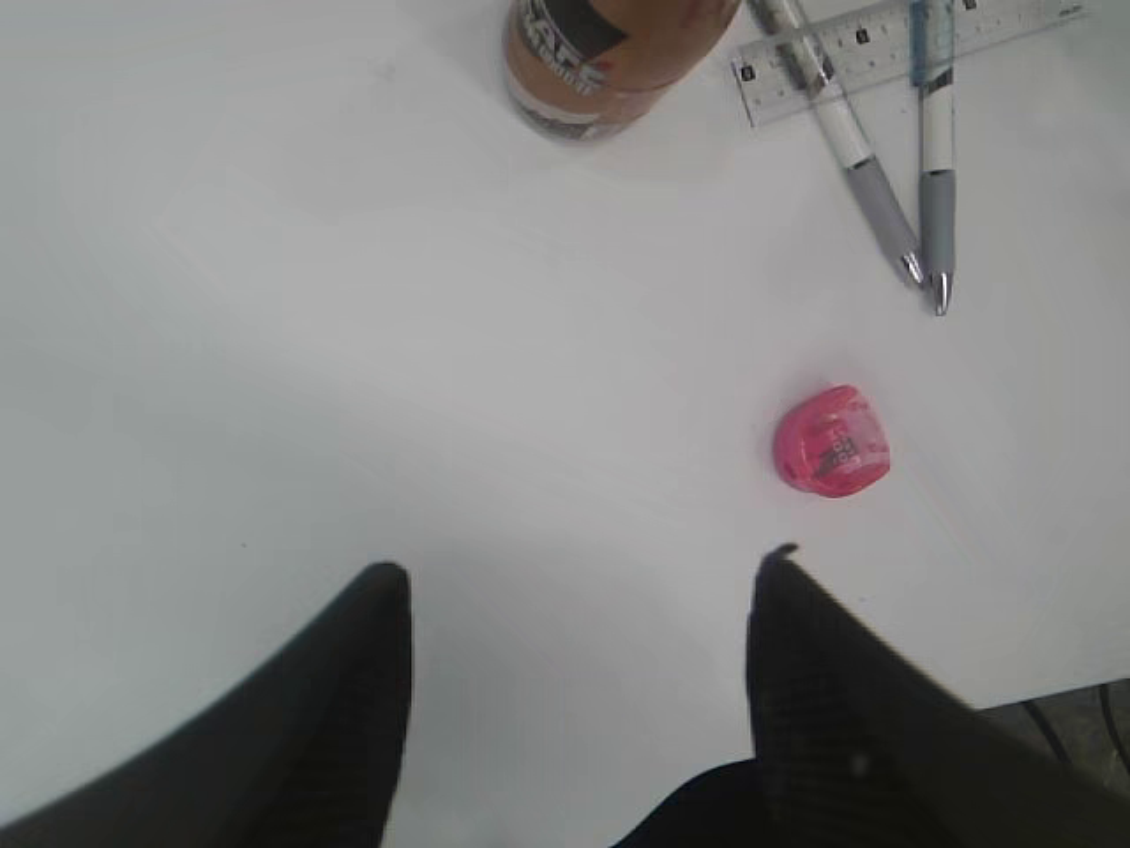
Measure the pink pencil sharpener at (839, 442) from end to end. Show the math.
True size ~ 4.1 cm
Endpoints: (778, 473), (878, 423)
Size in pixels = sqrt((878 - 778)**2 + (473 - 423)**2) = 112 px
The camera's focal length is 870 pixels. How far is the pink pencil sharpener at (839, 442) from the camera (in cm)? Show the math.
Distance from the camera = focal length * true size / size in pixels = 870 * 4.1 / 112 = 31.8 cm
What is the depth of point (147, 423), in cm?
28.3
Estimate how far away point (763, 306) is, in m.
0.334
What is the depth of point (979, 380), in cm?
35.8
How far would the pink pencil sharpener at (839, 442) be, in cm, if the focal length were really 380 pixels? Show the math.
Distance from the camera = focal length * true size / size in pixels = 380 * 4.1 / 112 = 13.9 cm
